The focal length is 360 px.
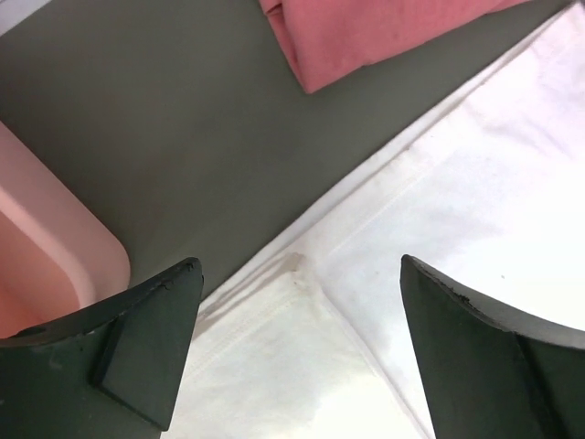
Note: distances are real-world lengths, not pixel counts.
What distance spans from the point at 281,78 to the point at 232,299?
0.415 ft

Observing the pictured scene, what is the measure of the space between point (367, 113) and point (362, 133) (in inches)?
0.47

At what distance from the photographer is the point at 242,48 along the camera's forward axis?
195 mm

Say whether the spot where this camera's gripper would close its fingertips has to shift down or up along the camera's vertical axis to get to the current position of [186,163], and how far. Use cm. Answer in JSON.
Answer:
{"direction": "up", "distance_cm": 5.0}

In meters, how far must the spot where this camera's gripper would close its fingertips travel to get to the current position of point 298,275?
0.057

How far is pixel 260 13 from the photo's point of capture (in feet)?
0.641

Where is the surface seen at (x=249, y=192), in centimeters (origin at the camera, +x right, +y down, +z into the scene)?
(-2.7, -1.5, 19.9)

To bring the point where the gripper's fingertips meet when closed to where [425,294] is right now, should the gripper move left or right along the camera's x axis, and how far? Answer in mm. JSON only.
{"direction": "right", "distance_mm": 41}

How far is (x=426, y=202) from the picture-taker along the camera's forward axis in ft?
0.718

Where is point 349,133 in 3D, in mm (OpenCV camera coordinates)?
(31, -51, 208)

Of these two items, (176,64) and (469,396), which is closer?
(469,396)

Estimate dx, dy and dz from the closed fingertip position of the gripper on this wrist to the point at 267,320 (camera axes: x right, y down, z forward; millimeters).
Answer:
(-18, 37, 51)

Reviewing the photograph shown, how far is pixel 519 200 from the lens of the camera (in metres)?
0.231

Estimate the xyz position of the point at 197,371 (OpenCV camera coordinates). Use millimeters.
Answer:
(-54, 82, 193)

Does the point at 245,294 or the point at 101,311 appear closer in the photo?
the point at 101,311

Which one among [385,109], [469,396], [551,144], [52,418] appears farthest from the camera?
[551,144]

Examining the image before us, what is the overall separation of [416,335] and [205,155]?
0.449ft

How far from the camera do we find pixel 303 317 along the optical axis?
20.4 centimetres

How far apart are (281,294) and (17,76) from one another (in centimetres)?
17.5

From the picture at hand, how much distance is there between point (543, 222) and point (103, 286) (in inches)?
10.19

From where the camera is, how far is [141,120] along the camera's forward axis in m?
0.187

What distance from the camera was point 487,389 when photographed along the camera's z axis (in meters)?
0.078

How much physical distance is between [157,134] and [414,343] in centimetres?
15.9

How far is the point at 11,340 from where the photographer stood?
6.4cm

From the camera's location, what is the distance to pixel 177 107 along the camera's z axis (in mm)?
190

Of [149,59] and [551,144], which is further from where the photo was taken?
[551,144]

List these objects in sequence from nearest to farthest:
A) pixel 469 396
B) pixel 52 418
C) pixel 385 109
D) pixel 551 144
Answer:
pixel 52 418 → pixel 469 396 → pixel 385 109 → pixel 551 144
